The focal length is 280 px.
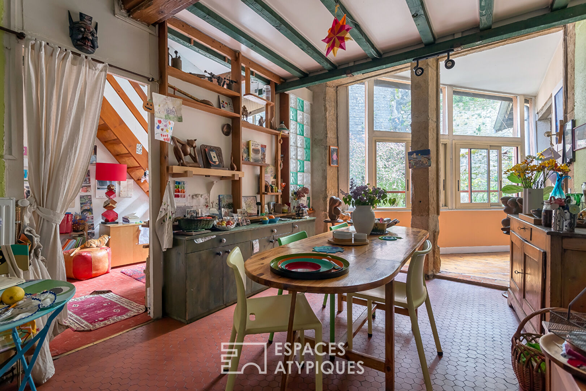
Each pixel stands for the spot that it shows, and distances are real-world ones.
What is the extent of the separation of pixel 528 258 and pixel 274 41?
11.1 ft

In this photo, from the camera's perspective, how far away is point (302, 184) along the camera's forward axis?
4.89 metres

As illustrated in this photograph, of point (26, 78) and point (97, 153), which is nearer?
point (26, 78)

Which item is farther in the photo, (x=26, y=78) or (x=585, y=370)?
(x=26, y=78)

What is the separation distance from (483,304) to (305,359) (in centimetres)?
225

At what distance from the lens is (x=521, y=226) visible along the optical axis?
8.55ft

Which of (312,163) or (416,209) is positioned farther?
(312,163)

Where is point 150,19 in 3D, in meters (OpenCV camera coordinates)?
(-1.29, -1.59, 2.57)

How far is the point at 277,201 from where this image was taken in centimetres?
450

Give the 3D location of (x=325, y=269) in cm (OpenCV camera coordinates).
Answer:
(16, 38, 145)

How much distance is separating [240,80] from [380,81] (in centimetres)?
312

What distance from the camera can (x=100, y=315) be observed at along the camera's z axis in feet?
9.56

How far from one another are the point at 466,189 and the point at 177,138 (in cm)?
554

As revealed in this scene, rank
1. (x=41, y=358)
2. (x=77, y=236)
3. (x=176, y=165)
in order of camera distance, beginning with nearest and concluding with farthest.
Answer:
(x=41, y=358) → (x=176, y=165) → (x=77, y=236)

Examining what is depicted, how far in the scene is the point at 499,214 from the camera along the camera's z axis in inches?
226

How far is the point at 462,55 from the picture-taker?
4.21 metres

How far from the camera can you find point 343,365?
6.81ft

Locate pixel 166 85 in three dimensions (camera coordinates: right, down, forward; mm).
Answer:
(-1233, -1062, 2762)

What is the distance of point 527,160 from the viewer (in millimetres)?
2703

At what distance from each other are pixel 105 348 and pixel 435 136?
14.7 ft

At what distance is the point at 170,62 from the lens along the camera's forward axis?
3086mm

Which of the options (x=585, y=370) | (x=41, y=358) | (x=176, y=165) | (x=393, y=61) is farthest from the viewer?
(x=393, y=61)

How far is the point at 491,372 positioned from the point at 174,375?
217 cm
